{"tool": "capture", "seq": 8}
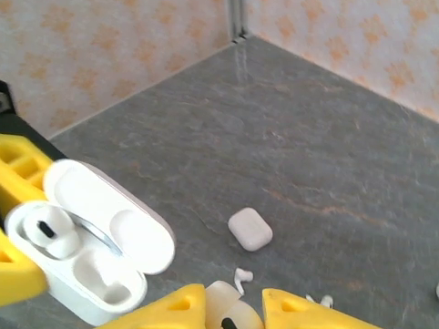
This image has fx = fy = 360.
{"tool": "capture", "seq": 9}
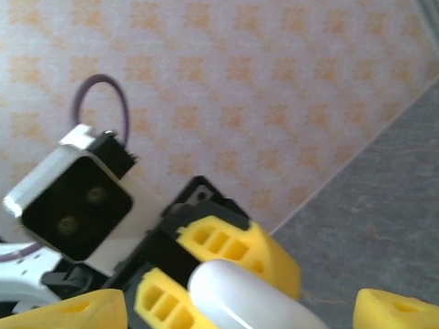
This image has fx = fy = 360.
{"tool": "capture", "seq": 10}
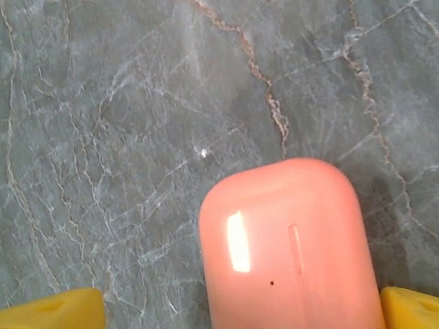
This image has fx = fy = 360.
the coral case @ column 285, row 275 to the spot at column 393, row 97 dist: 58 millimeters
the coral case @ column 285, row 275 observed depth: 80 millimeters
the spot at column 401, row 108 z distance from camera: 95 millimeters
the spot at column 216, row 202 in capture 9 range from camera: 215 millimeters
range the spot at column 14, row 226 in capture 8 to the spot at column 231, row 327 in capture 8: 97 millimeters
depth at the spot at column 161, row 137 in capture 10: 131 millimeters
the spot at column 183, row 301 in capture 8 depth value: 82 millimeters
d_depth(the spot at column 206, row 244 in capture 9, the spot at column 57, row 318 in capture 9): 90 millimeters
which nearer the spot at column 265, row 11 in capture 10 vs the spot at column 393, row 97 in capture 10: the spot at column 393, row 97 in capture 10
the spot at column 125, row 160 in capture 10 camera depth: 137 millimeters
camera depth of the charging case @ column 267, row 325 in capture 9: 104 millimeters
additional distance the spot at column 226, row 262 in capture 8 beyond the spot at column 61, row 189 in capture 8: 312 millimeters
